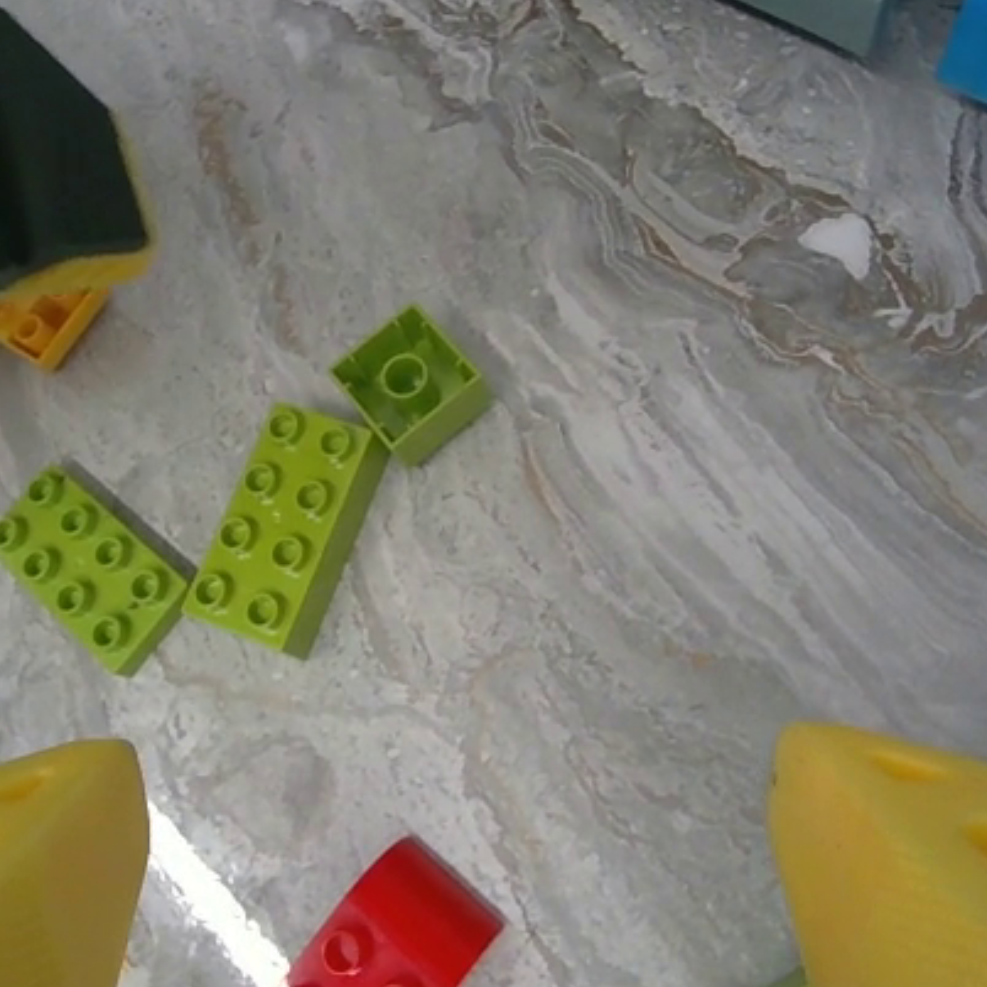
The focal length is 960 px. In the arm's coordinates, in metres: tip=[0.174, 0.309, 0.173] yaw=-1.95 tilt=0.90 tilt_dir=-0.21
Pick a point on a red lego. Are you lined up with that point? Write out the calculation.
Red lego: pixel (396, 941)
Spot straight below the gripper: (589, 824)
Gap right in the picture: about -0.043 m
Gap up in the picture: about -0.025 m
Picture right, in the arm's axes = (cos(yaw), sin(yaw)) = (cos(-1.95), sin(-1.95)) = (-0.370, -0.929)
Picture up, in the arm's axes = (-sin(yaw), cos(yaw)) = (0.929, -0.370)
Move = gap right * picture right + gap up * picture up = -0.043 * (-0.370, -0.929) + (-0.025) * (0.929, -0.370) = (-0.007, 0.049) m
Goal = tip + move = (0.174, 0.309) + (-0.007, 0.049) = (0.167, 0.358) m
Distance to move = sqrt((-0.007)^2 + 0.049^2) = 0.049 m
Lined up (within 0.02 m)? 0.049 >= 0.02, so no
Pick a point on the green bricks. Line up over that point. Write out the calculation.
Green bricks: pixel (288, 526)
Spot straight below the gripper: (589, 824)
Gap right in the picture: about -0.073 m
Gap up in the picture: about 0.074 m
Picture right, in the arm's axes = (cos(yaw), sin(yaw)) = (cos(-1.95), sin(-1.95)) = (-0.370, -0.929)
Picture up, in the arm's axes = (-sin(yaw), cos(yaw)) = (0.929, -0.370)
Move = gap right * picture right + gap up * picture up = -0.073 * (-0.370, -0.929) + 0.074 * (0.929, -0.370) = (0.096, 0.040) m
Goal = tip + move = (0.174, 0.309) + (0.096, 0.040) = (0.270, 0.349) m
Distance to move = sqrt(0.096^2 + 0.040^2) = 0.104 m
Lined up already (within 0.02 m)? 0.104 >= 0.02, so no
